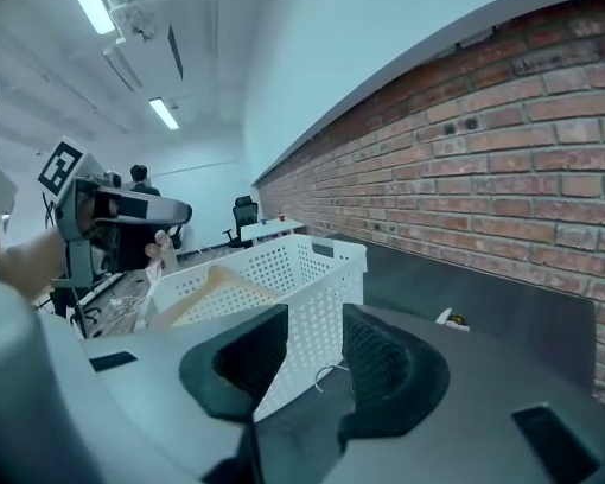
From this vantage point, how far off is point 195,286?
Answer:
approximately 0.367 m
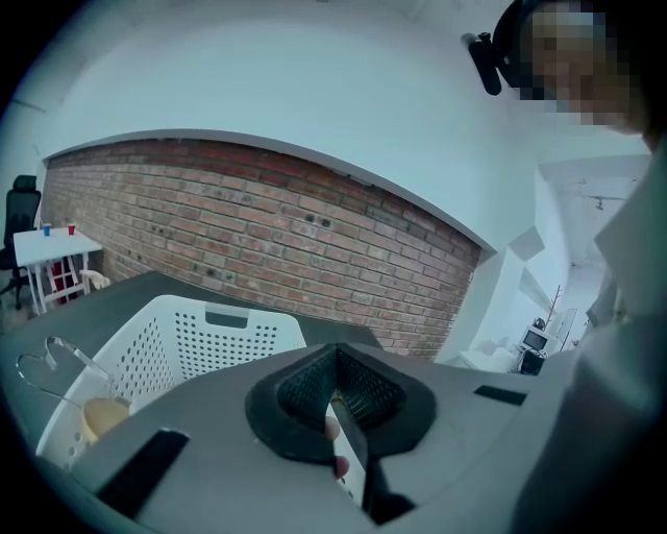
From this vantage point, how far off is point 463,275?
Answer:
approximately 0.888 m
